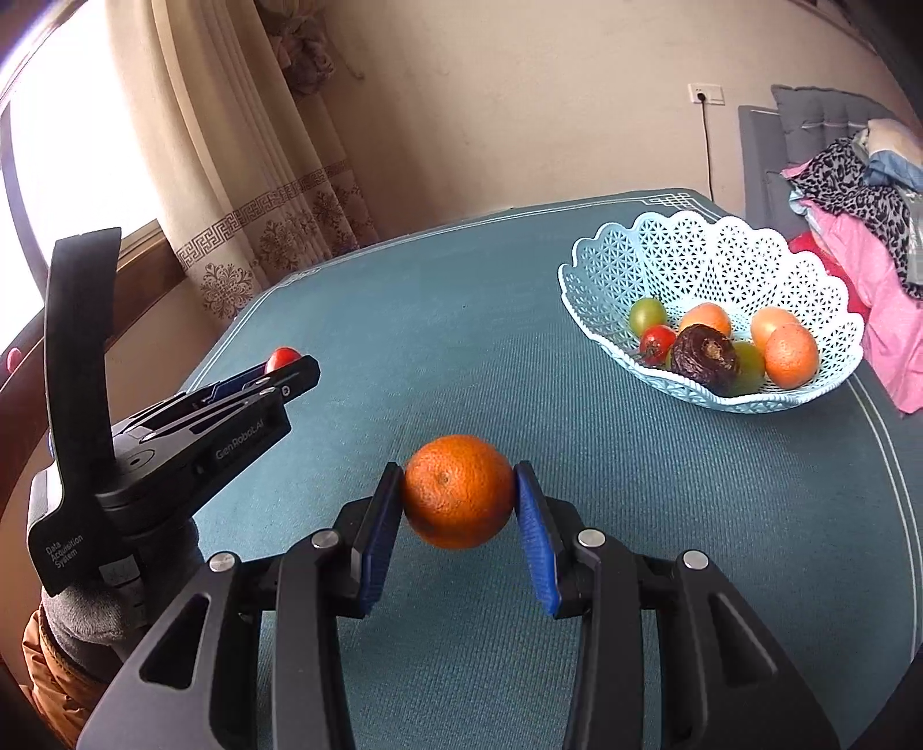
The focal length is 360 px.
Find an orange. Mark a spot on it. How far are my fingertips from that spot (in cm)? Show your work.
Where the fingertips would meet: pixel (461, 479), depth ≈ 12.9 cm
Orange: pixel (460, 495), depth ≈ 10.2 cm
Ahead = object depth - fingertip depth = 10.2 - 12.9 = -2.7 cm
Right of the fingertips ≈ -0.1 cm
Down from the fingertips ≈ -0.2 cm
Distance = √(ahead² + right² + down²) = √((-2.7)² + (-0.1)² + (-0.2)²) = 2.7 cm
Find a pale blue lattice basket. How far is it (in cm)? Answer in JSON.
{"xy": [681, 259], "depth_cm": 25.0}
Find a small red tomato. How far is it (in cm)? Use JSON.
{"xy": [658, 340], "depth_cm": 19.4}
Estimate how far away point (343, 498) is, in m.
0.22
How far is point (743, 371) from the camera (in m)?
0.15
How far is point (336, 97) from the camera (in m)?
1.04
